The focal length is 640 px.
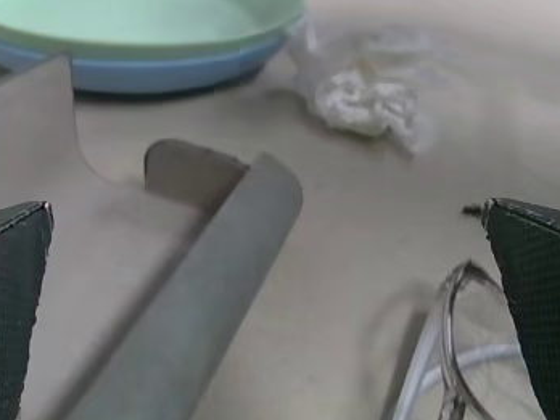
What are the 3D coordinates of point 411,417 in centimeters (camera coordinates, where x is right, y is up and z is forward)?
(3.4, -5.5, 17.7)

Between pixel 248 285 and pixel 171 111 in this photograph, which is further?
pixel 171 111

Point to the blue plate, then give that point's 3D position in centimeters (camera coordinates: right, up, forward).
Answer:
(102, 71), at (-7.6, 5.9, 26.5)

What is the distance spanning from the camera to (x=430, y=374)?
0.624 ft

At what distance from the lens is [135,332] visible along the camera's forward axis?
5.76 inches

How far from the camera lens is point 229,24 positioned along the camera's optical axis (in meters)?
0.351

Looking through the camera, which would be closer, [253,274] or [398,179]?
[253,274]

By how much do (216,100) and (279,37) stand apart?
4.3 cm

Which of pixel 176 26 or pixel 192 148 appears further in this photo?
pixel 176 26

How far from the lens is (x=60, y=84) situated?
0.695ft

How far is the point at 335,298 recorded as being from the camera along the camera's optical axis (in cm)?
20.7

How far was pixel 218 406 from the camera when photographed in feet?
0.559

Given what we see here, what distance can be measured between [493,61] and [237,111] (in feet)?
0.536

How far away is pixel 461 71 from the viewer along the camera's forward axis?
0.354 metres

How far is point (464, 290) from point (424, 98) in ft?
0.436

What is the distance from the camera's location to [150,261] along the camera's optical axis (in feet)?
0.674

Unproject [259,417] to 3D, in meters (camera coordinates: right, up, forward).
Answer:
(-0.006, -0.054, 0.170)

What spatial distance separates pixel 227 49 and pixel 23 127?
0.375ft
